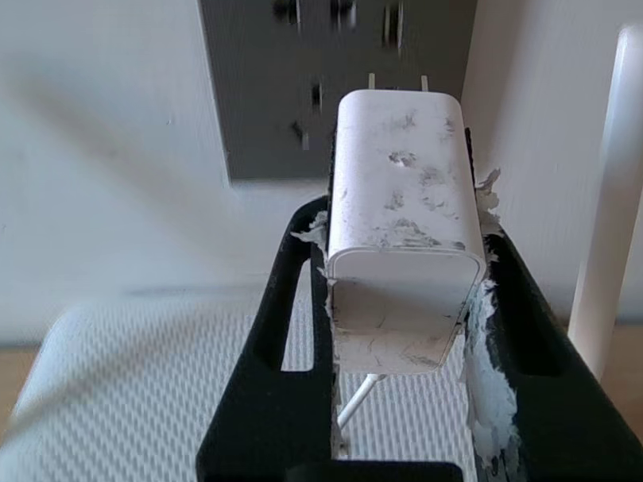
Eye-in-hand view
The image puts the dark grey wall socket seen at (335, 59) at a depth of 17.4 cm.
When pixel (240, 5) and pixel (283, 401) are compared by camera distance, the farther is pixel (240, 5).
Between pixel (178, 266) and pixel (613, 430), the greater distance from the camera belongs to pixel (178, 266).
The z-distance from the camera to pixel (555, 203) is 22.2 cm.
